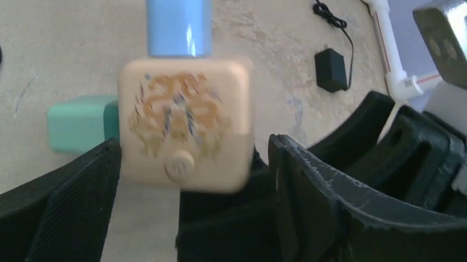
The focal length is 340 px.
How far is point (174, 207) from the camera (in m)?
0.265
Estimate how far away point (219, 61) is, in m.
0.144
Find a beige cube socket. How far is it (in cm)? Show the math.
Pixel: (185, 97)
Endpoints: (120, 126), (253, 124)
Size in pixels = √((253 - 120)² + (126 - 124)²) = 133 px
Actual size ≈ 5.4 cm
Depth = focal length × actual size / size in pixels = 340 × 5.4 / 133 = 13.8 cm
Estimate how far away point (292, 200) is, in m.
0.116
